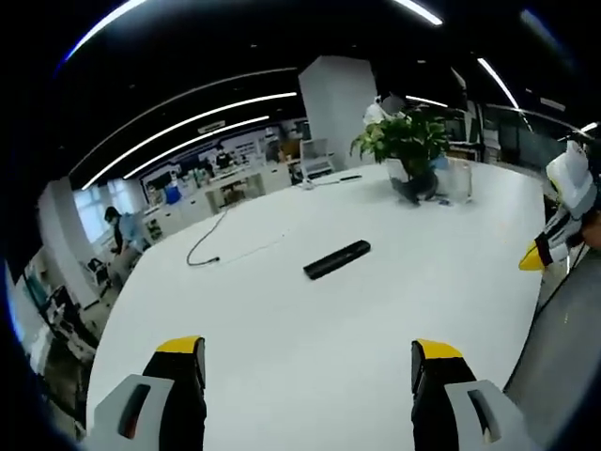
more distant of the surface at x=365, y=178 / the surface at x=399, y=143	the surface at x=365, y=178
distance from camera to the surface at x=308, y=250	46.8 centimetres
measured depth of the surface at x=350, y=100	251.5 centimetres
